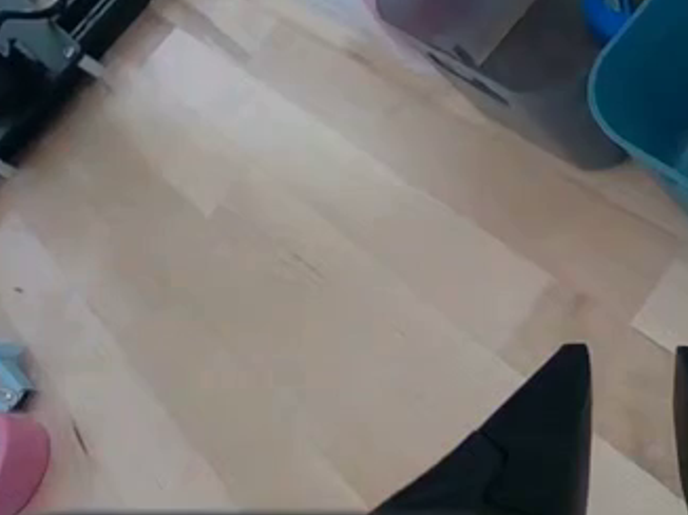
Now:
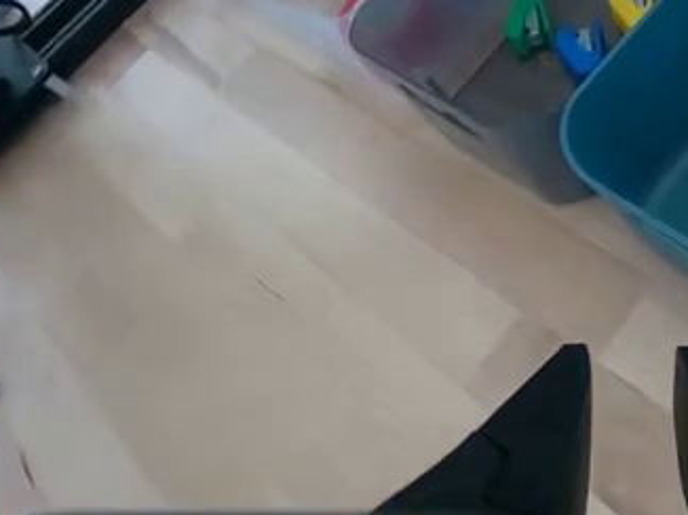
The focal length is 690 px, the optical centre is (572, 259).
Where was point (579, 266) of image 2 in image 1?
[610, 231]
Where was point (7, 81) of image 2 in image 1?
[42, 63]
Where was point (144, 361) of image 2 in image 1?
[187, 335]
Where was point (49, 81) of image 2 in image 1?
[82, 61]
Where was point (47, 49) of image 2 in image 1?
[79, 30]
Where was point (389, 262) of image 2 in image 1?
[420, 232]
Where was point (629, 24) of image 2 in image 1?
out of view
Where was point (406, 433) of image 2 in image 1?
[442, 400]
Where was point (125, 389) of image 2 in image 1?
[170, 362]
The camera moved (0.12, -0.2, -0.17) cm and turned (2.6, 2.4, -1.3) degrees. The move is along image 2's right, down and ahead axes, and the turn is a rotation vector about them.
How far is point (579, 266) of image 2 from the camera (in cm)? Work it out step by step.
Same point in image 1: (610, 231)
Lens distortion: small
Corrected for the turn = (610, 231) rotated by (-2.6, -2.4, 1.3) degrees = (581, 263)
Shift in y = 263 − 266 = -3 px, too small to triangulate
Depth ≈ 34.2 cm
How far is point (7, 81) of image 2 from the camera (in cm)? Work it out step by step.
Same point in image 1: (42, 63)
Lens distortion: too large to triangulate
Depth ≈ 53.8 cm
